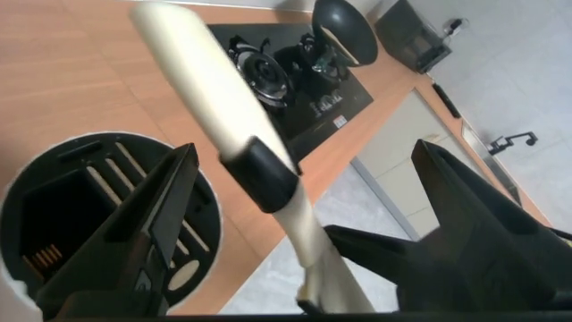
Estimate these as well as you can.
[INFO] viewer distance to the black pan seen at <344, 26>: 83.6 centimeters
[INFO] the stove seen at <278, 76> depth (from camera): 68.1 centimeters
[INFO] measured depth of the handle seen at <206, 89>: 8.6 centimeters
